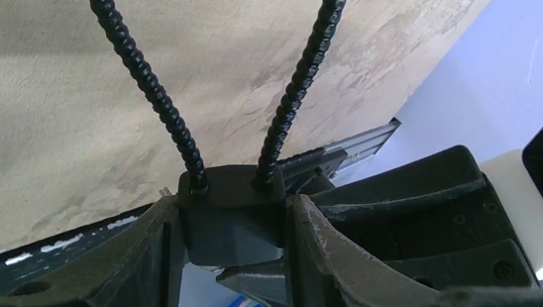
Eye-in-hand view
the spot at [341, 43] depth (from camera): 32.0 centimeters
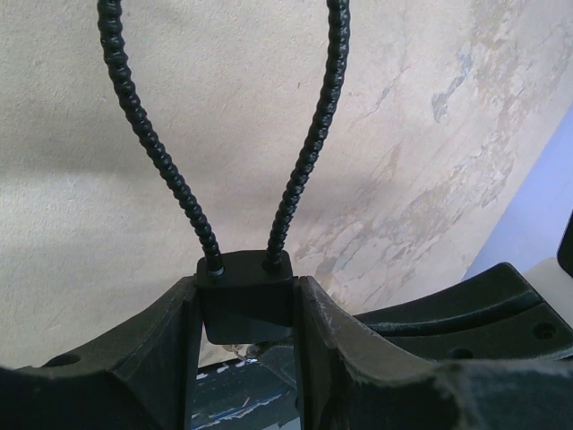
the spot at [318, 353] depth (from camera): 8.3 centimeters
